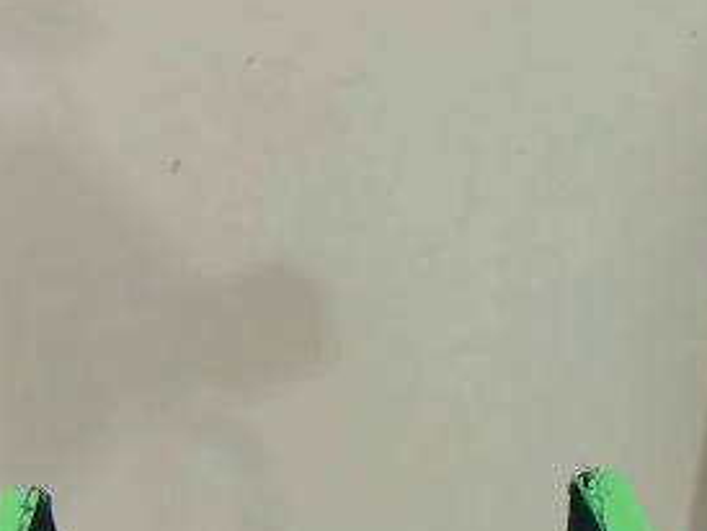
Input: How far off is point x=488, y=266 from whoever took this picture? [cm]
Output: Approx. 30.8 centimeters.
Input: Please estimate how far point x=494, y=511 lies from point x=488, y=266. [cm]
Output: Approx. 8.7 centimeters.
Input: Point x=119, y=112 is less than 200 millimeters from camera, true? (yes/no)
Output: No.
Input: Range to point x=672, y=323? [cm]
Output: Approx. 31.8 centimeters.
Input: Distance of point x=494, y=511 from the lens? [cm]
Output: Approx. 32.0 centimeters.
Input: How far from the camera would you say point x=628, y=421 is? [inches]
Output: Approx. 12.7 inches.
